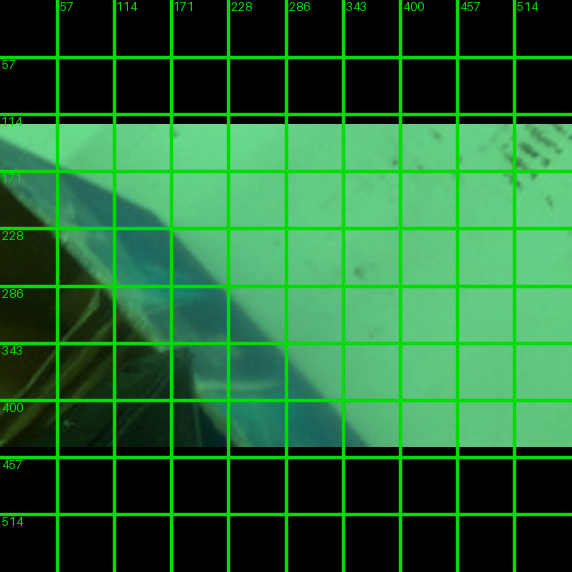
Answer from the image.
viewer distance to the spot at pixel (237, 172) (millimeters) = 374
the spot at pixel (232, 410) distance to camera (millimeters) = 203
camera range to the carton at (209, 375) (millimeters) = 214
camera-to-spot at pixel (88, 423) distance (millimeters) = 75
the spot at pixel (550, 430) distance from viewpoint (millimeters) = 322
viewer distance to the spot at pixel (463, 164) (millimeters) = 346
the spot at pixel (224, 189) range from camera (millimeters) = 375
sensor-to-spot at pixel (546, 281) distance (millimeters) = 331
